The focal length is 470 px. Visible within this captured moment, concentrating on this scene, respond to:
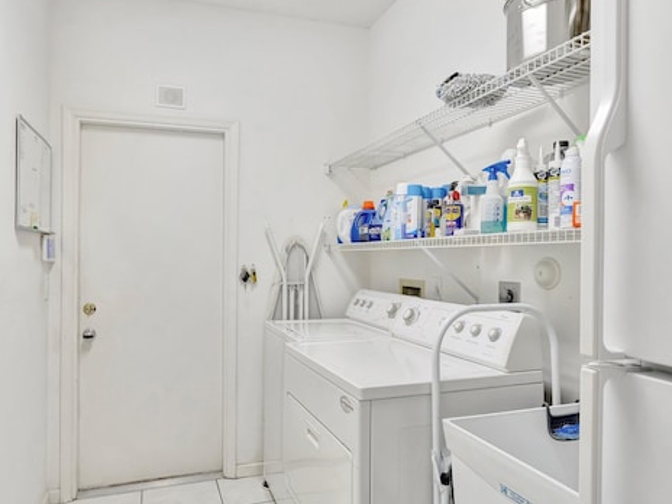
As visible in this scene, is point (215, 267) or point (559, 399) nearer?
point (559, 399)

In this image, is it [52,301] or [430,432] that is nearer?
[430,432]

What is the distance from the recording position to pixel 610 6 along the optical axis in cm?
69

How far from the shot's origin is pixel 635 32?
660 millimetres

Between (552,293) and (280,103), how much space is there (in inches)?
72.4

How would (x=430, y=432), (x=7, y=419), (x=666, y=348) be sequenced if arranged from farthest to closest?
(x=7, y=419) > (x=430, y=432) > (x=666, y=348)

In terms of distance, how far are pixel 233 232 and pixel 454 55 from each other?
1416mm

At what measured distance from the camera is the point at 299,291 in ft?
9.00

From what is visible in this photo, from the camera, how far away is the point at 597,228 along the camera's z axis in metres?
0.68

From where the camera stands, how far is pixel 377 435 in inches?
50.1

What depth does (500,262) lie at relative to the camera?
1901mm

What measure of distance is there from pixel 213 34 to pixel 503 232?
203 cm

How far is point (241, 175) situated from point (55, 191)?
97 centimetres

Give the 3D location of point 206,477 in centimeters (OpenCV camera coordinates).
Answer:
(-74, 128, 256)

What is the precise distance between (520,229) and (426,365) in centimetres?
52

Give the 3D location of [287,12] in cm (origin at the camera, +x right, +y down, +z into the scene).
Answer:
(-29, -138, 274)

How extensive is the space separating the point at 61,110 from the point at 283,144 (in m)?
1.19

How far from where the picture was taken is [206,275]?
8.65ft

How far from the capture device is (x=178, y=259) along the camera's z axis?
259 cm

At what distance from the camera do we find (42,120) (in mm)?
2195

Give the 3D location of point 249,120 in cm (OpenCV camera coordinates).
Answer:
(-50, -75, 269)

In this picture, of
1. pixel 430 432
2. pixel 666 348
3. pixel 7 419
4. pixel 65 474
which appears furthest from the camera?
pixel 65 474

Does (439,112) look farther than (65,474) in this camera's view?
No
